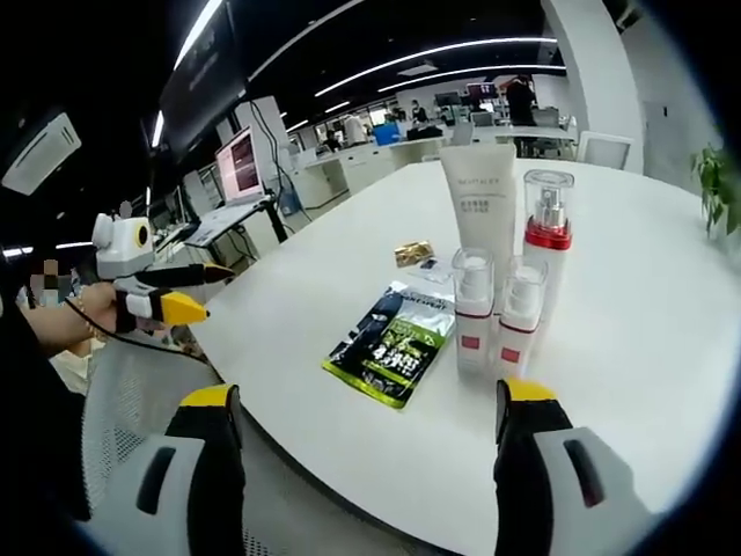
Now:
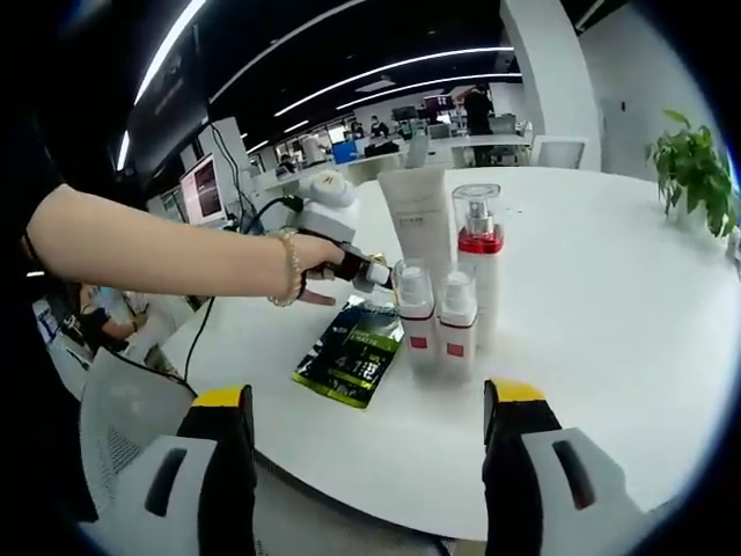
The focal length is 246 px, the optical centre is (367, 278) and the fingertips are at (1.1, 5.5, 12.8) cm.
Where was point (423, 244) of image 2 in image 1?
[485, 233]
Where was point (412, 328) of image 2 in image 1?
[466, 326]
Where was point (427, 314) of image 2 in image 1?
[486, 312]
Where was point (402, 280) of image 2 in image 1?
[462, 271]
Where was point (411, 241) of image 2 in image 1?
[472, 228]
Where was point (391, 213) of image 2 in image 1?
[452, 194]
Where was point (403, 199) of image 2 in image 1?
[467, 179]
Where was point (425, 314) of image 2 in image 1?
[484, 312]
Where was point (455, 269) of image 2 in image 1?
[520, 264]
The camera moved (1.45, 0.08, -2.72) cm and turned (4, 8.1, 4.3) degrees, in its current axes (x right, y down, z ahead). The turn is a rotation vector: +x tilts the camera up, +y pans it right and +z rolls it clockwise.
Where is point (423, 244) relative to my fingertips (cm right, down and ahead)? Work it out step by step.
Match in image 1: (485, 233)
Lens distortion: too large to triangulate
Depth ≈ 22.0 cm
Right of the camera = (x - centre x) · depth / focal length = (423 - 367) · 22.0 / 246 = 5.0 cm
Down from the camera = (y - centre y) · depth / focal length = (244 - 278) · 22.0 / 246 = -3.0 cm
Offset = (right, down, depth) - fingertips = (5.0, -3.0, 22.0) - (1.1, 5.5, 12.8) = (3.9, -8.5, 9.2) cm
If I closed now, would that point be between the fingertips? no
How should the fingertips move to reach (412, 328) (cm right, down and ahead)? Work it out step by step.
Match in image 1: (466, 326)
Lens distortion: too large to triangulate
Depth ≈ 20.5 cm
Right of the camera ≈ 3.9 cm
Down from the camera ≈ 4.2 cm
Offset = (right, down, depth) - fingertips = (3.9, 4.2, 20.5) - (1.1, 5.5, 12.8) = (2.8, -1.3, 7.7) cm
If I closed now, would that point be between the fingertips? no
